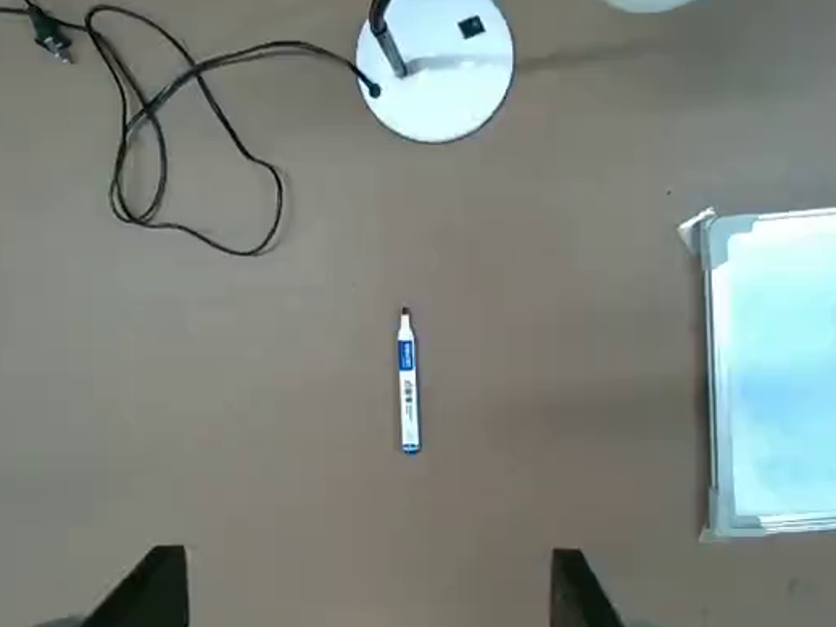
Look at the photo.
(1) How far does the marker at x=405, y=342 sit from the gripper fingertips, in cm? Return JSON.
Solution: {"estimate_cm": 43.2}
